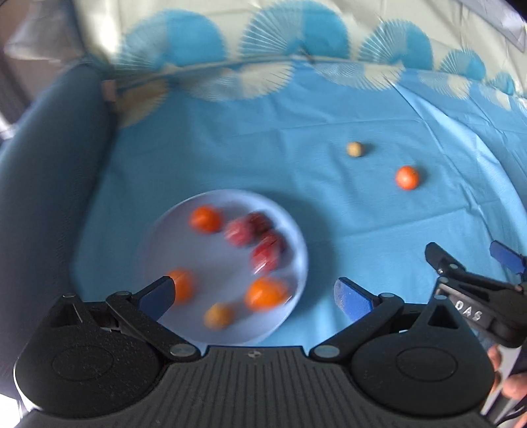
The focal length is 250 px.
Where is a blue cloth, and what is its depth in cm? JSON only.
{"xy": [279, 146], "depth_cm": 38.1}
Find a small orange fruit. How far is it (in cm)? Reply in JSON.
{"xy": [266, 293], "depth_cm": 24.2}
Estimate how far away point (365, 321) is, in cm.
7.4
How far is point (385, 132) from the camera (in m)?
0.383
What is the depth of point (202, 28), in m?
0.397
